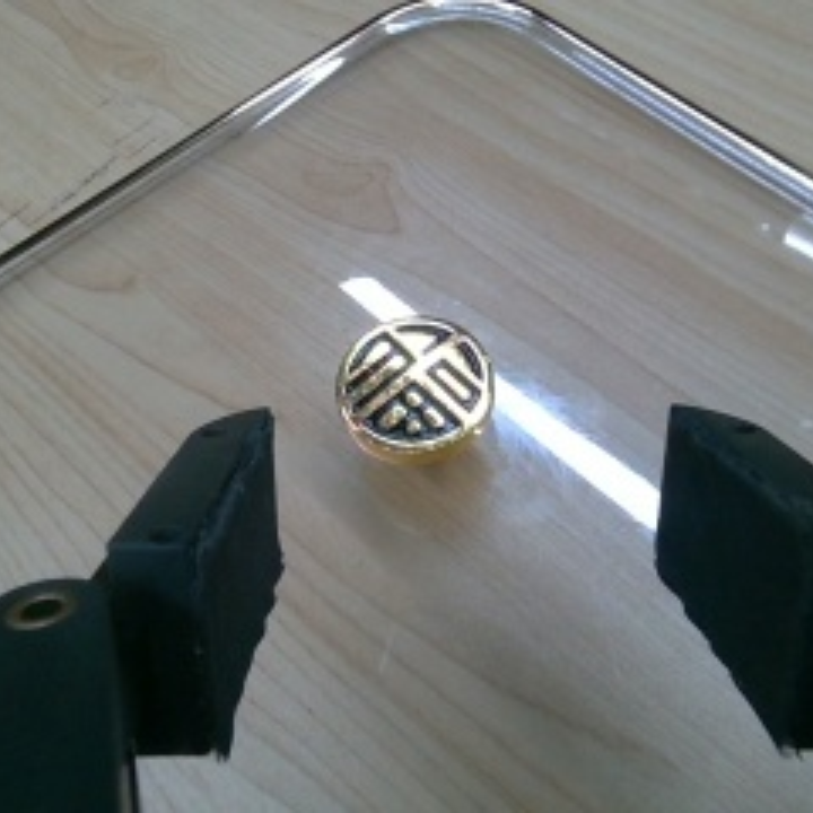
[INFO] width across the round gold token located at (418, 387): 3.2 centimeters.
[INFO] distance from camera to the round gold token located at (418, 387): 15.1 centimeters.
